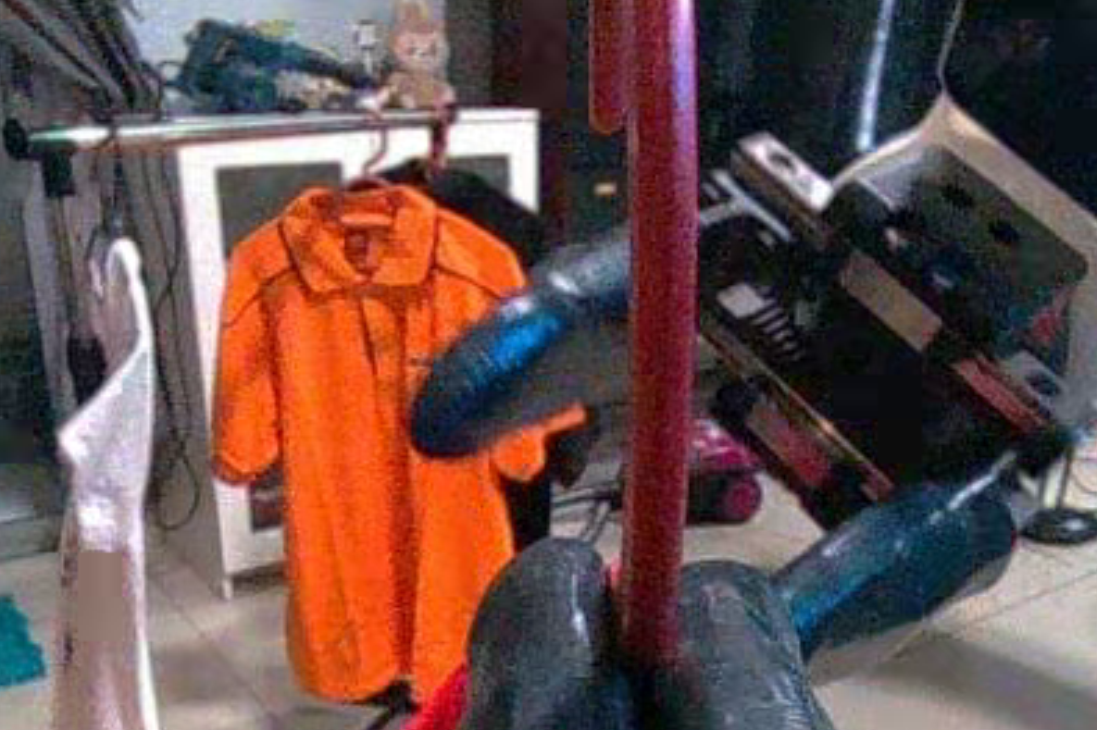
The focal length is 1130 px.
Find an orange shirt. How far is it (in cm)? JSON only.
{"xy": [351, 287], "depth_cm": 127.1}
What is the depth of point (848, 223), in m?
0.19
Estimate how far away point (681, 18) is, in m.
0.07
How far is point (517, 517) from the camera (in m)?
1.44
